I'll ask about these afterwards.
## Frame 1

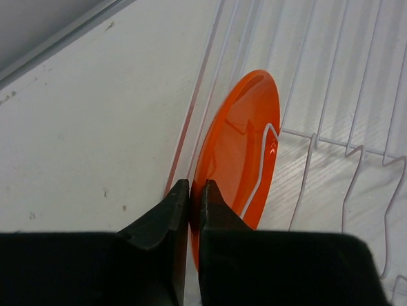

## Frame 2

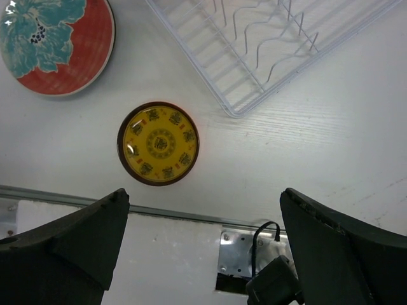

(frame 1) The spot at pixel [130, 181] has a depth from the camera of 285 millimetres.
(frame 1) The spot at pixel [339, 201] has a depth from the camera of 253 millimetres.
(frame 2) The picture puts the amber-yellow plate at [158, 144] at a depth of 457 millimetres.
